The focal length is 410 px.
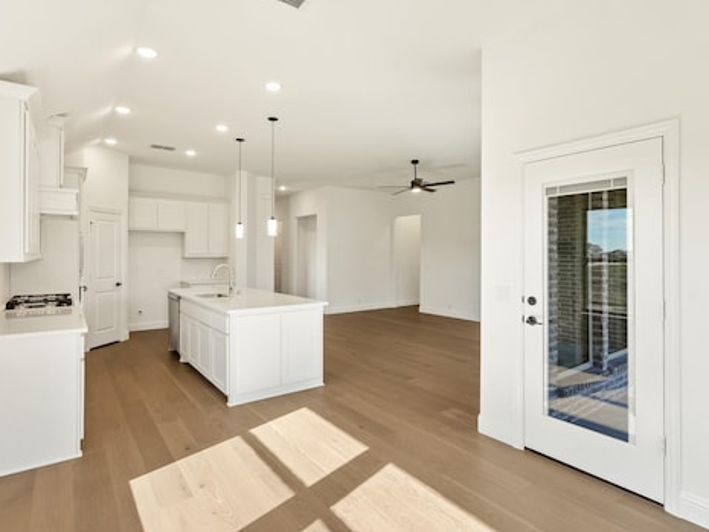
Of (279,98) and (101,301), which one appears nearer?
(279,98)

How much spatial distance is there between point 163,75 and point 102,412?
120 inches

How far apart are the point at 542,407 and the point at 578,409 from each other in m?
0.23

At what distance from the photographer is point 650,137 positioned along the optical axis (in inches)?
91.0

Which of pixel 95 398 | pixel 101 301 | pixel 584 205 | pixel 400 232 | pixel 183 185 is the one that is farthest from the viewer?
pixel 400 232

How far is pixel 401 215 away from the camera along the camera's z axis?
33.8 ft

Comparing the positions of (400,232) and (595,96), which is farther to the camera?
(400,232)

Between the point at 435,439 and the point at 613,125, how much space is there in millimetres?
2434

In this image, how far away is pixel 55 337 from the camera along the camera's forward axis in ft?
9.06

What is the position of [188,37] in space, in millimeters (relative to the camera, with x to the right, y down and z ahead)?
(-1246, -1715, 2981)

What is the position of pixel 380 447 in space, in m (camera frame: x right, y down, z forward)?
(0.18, 1.30, 3.03)

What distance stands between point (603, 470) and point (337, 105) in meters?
3.88

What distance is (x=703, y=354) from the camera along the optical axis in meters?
2.19

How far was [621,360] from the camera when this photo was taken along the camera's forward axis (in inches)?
99.9

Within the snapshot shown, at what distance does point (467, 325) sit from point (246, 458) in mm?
5801

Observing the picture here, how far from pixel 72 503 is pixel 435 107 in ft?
14.8

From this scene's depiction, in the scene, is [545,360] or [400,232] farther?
[400,232]

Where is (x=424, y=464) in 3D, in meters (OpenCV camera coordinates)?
(0.46, 1.30, 2.79)

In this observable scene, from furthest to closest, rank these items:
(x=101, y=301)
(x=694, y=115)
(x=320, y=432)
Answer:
1. (x=101, y=301)
2. (x=320, y=432)
3. (x=694, y=115)

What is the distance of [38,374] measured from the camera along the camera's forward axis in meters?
2.73

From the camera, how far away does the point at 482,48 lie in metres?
3.12

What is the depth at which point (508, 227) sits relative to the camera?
119 inches

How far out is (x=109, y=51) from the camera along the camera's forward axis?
2980 millimetres
